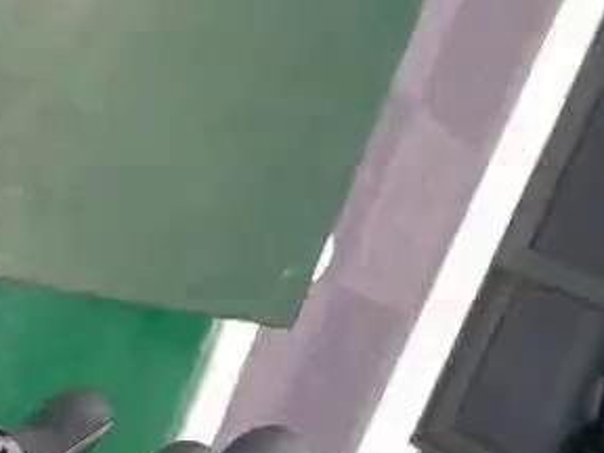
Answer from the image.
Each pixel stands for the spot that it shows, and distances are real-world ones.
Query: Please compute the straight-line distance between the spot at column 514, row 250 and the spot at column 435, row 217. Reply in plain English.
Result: approx 0.32 m
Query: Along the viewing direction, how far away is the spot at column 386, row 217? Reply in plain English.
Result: Close to 2.24 m.
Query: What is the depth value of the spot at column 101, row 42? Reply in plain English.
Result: Estimated at 0.41 m.
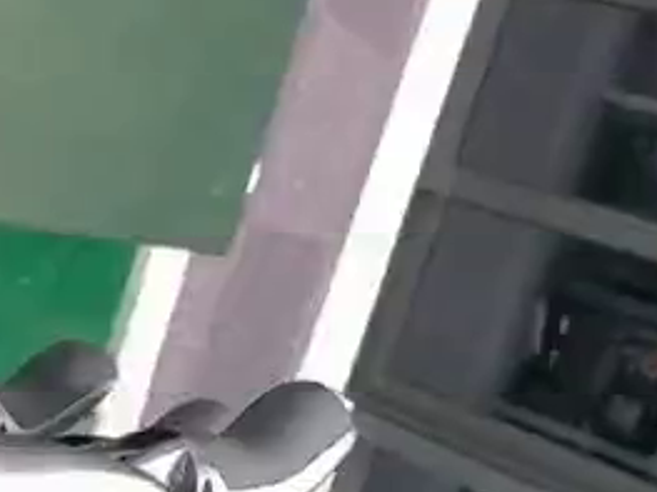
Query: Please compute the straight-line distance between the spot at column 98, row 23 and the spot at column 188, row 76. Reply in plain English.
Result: approx 0.09 m
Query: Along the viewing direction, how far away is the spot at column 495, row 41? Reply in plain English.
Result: Close to 2.77 m.
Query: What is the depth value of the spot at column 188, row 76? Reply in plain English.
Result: Estimated at 0.58 m.
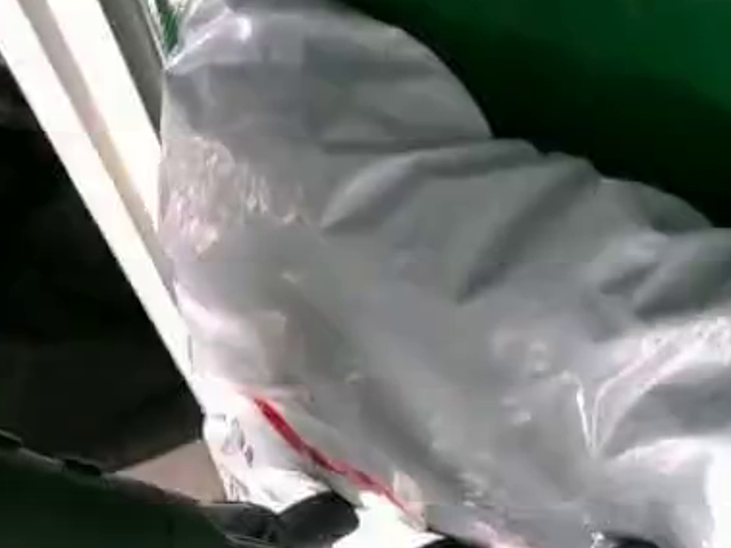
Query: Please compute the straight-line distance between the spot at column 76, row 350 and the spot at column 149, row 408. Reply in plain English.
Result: approx 0.07 m
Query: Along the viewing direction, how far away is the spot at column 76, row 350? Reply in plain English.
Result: Close to 0.67 m.
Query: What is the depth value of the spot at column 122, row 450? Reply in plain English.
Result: Estimated at 0.69 m.
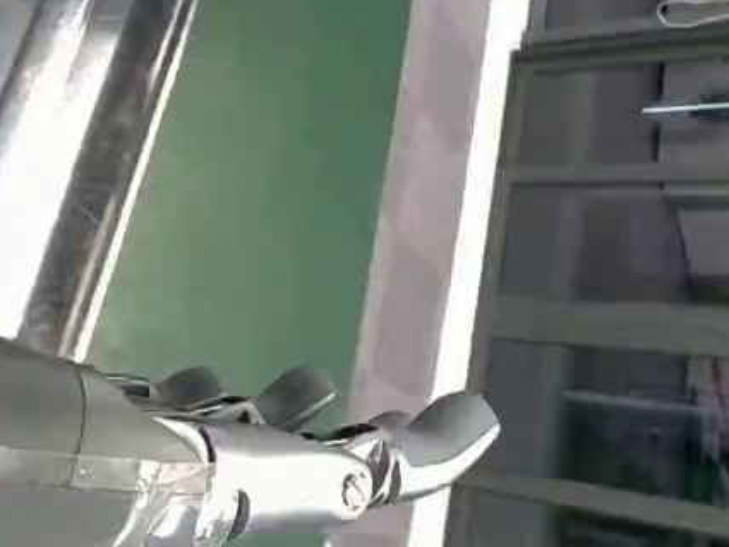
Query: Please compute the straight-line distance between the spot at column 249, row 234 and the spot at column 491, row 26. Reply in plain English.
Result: approx 2.71 m
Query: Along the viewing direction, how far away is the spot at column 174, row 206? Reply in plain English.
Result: Close to 0.47 m.
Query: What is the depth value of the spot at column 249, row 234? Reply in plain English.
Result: Estimated at 0.54 m.
